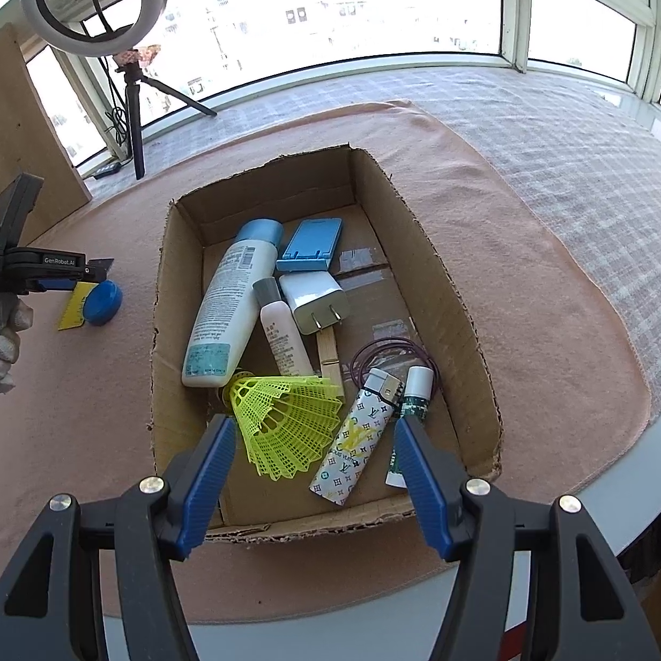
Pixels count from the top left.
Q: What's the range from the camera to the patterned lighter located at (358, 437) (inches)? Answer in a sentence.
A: The depth at the patterned lighter located at (358, 437) is 7.0in.
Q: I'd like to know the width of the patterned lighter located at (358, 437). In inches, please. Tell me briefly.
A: The patterned lighter located at (358, 437) is approximately 0.9in in width.
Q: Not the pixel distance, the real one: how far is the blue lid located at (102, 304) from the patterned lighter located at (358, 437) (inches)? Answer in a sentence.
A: Measured in 3D, the distance from the blue lid located at (102, 304) to the patterned lighter located at (358, 437) is 10.6in.
